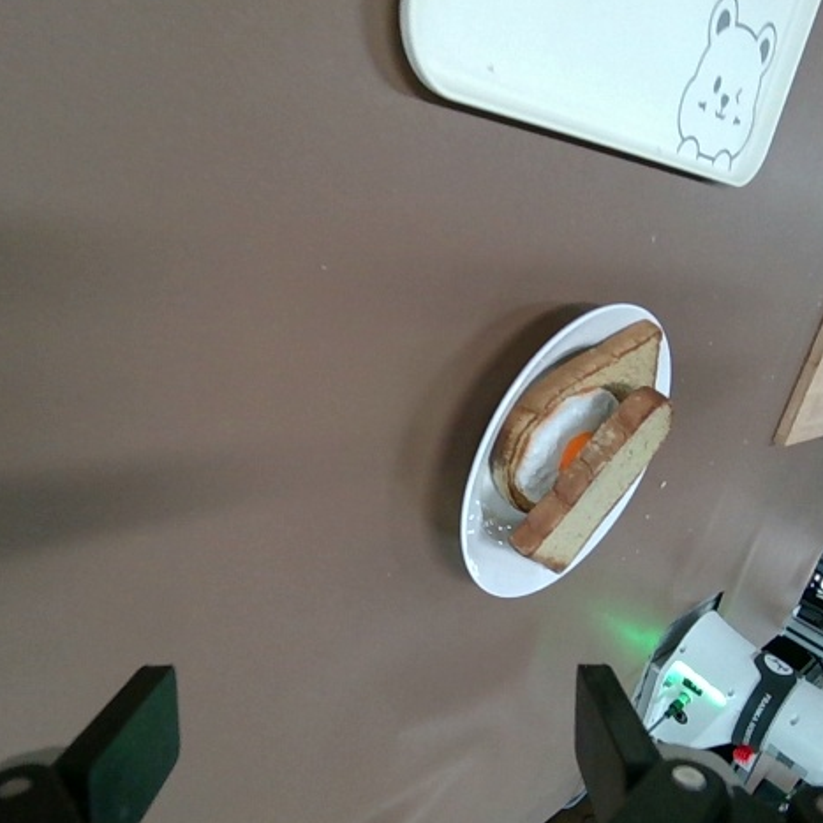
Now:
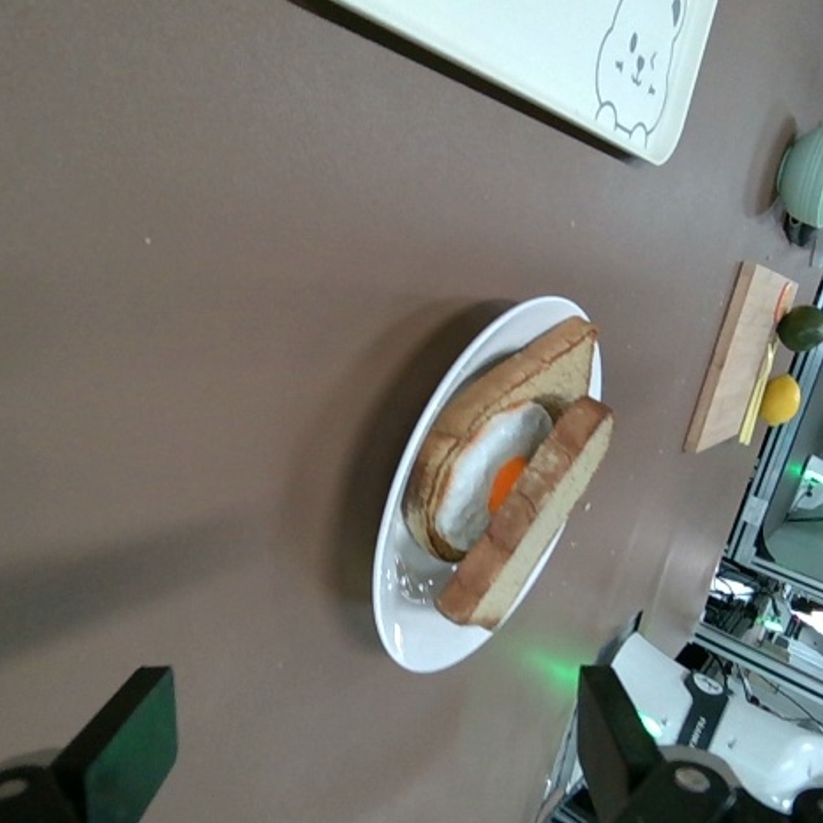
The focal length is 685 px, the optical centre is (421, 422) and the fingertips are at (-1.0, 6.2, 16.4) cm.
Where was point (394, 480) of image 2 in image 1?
[481, 442]
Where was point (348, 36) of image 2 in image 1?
[459, 116]
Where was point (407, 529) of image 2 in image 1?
[493, 483]
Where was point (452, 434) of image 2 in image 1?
[532, 410]
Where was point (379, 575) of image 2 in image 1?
[466, 515]
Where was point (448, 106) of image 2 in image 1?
[542, 156]
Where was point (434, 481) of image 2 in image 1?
[515, 446]
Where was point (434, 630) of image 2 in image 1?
[510, 565]
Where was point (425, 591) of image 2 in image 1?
[503, 532]
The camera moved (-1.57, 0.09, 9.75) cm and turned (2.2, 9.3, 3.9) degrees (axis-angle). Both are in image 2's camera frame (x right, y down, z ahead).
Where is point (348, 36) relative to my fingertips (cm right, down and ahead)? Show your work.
Match in image 1: (459, 116)
Lens distortion: small
With the camera's turn undone = (459, 116) rotated by (-2.2, -9.3, -3.9) degrees = (328, 147)
Disparity in y = 147 - 36 = 111 px
Pixels from centre = 147 - 422 = -275 px
Depth = (focal length * move down - pixels from centre * move ahead) / disparity = (685 * 0.09 - (-275) * 9.75) / 111 = (61.65 - (-2681.25)) / 111 = 2742.9 / 111 = 24.7 cm
Right of the camera ≈ -2.7 cm
Down from the camera ≈ -14.1 cm
Offset = (right, down, depth) - fingertips = (-2.7, -14.1, 24.7) - (-1.0, 6.2, 16.4) = (-1.7, -20.3, 8.3) cm
If I closed now, would that point be between the fingertips? no
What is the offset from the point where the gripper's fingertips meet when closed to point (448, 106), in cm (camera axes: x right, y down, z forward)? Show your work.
Match in image 1: (542, 156)
Lens distortion: small
With the camera's turn undone = (542, 156) rotated by (-2.2, -9.3, -3.9) degrees = (412, 185)
Disparity in y = 185 - 106 = 79 px
Pixels from centre = 185 - 422 = -237 px
Depth = (focal length * move down - pixels from centre * move ahead) / disparity = (685 * 0.09 - (-237) * 9.75) / 79 = (61.65 - (-2310.75)) / 79 = 2372.4 / 79 = 30.0 cm
Right of the camera = (x - centre x) * depth / focal length = (448 - 421) * 30.0 / 685 = 1.2 cm
Down from the camera = (y - centre y) * depth / focal length = (106 - 422) * 30.0 / 685 = -13.8 cm
Offset = (right, down, depth) - fingertips = (1.2, -13.8, 30.0) - (-1.0, 6.2, 16.4) = (2.2, -20.0, 13.6) cm
If I closed now, would that point be between the fingertips? no
